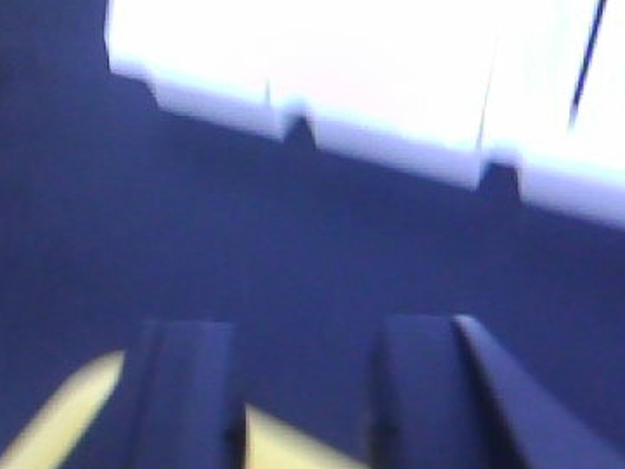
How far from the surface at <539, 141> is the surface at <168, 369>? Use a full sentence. The Euclidean distance from the surface at <168, 369> to the surface at <539, 141> measures 16.3 inches.
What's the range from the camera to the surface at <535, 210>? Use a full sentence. The surface at <535, 210> is at a depth of 21.2 inches.
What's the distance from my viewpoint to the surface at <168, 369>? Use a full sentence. The surface at <168, 369> sits 4.2 inches from the camera.
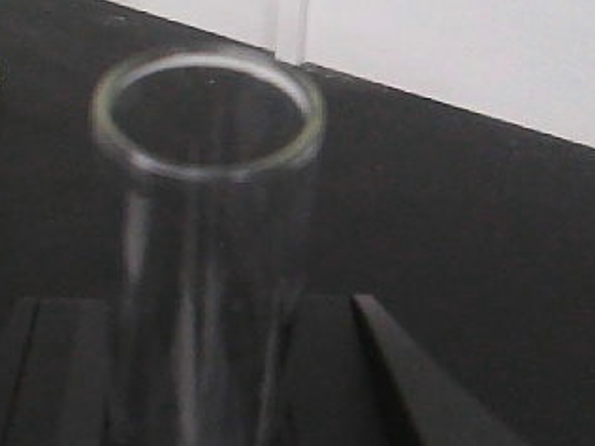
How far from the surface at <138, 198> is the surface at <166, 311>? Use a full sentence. The Euclidean distance from the surface at <166, 311> to the surface at <138, 198> measures 0.5 inches.
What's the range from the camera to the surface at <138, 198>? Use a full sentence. The surface at <138, 198> is at a depth of 3.3 inches.
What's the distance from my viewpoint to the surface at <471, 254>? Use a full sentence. The surface at <471, 254> sits 27.6 inches from the camera.
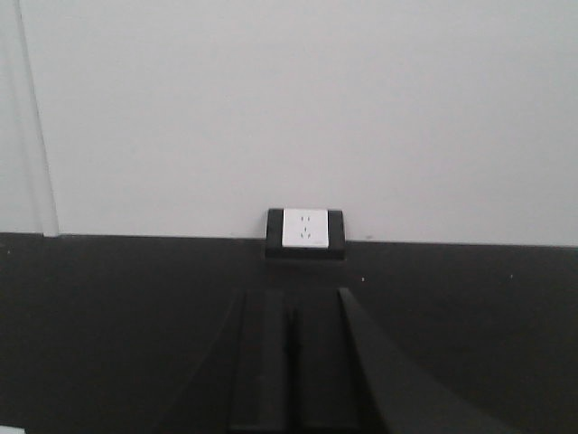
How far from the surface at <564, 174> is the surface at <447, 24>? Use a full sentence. The Euclidean distance from the surface at <447, 24> to the surface at <564, 174> measures 14.3 inches.
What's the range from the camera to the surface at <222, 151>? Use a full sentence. The surface at <222, 151> is at a depth of 33.2 inches.
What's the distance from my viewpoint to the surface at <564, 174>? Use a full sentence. The surface at <564, 174> sits 33.5 inches from the camera.
